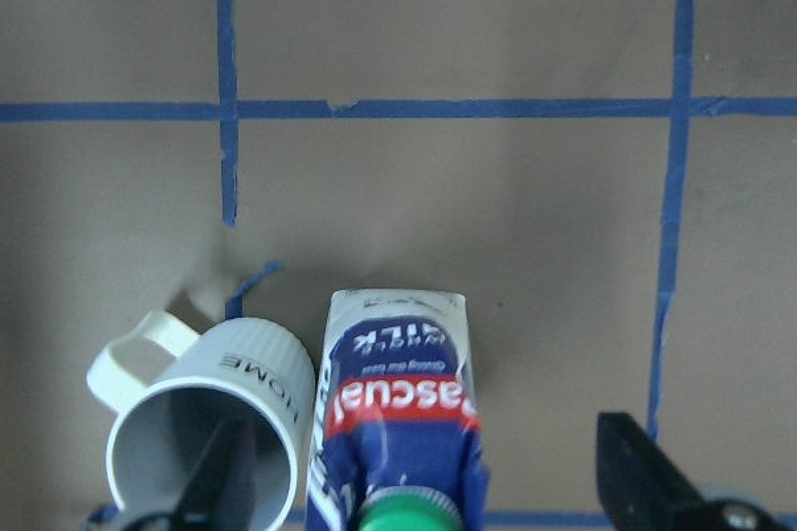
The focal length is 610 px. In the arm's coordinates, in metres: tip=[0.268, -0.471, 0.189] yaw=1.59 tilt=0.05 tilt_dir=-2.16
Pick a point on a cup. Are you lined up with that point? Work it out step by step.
Cup: at (245, 371)
Going straight down, the gripper lands at: (419, 400)
Gap right in the image ≈ -0.077 m
Gap up in the image ≈ -0.020 m, ignoring height (the point only appears above the landing spot because of the viewpoint)
Image right, in the arm's axes = (cos(yaw), sin(yaw)) = (cos(1.59), sin(1.59)) = (-0.019, 1.000)
Image up, in the arm's axes = (-sin(yaw), cos(yaw)) = (-1.000, -0.019)
Move = gap right × image right + gap up × image up = -0.077 × (-0.019, 1.000) + (-0.020) × (-1.000, -0.019) = (0.021, -0.077) m
Target = tip + move = (0.268, -0.471) + (0.021, -0.077) = (0.289, -0.548) m
Length of the move = √(0.021² + (-0.077)²) = 0.080 m
Lined up (within 0.02 m)? 0.080 ≥ 0.02, so no
